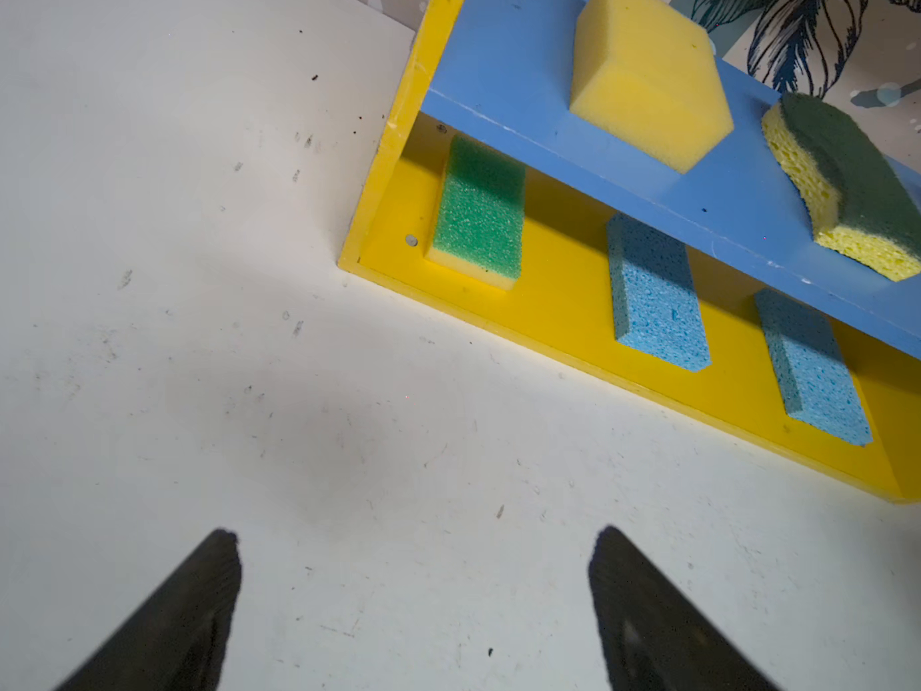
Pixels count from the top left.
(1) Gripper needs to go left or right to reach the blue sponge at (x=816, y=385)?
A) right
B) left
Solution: A)
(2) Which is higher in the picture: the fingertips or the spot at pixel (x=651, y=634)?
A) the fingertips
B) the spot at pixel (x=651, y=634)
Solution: A)
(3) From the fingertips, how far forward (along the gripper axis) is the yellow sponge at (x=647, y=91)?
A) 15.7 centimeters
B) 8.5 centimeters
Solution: A)
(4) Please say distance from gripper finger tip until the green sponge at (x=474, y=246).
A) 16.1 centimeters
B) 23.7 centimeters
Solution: B)
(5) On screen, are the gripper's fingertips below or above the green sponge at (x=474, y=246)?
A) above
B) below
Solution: B)
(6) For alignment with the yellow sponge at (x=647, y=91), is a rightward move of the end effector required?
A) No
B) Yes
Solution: B)
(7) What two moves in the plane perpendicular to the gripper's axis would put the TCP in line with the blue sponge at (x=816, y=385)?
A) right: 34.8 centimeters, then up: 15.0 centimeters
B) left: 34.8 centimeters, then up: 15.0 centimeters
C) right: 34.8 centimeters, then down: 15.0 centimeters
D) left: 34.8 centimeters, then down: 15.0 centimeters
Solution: C)
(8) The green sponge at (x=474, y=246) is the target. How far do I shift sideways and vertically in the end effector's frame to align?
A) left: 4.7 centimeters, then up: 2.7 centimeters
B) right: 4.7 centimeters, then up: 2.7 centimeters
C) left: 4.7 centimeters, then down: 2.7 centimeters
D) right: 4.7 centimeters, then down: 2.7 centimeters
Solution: D)
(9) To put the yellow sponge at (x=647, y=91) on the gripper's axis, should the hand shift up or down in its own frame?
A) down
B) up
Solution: B)
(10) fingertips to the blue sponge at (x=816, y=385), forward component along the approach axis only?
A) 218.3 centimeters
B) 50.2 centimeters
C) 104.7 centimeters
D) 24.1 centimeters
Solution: D)
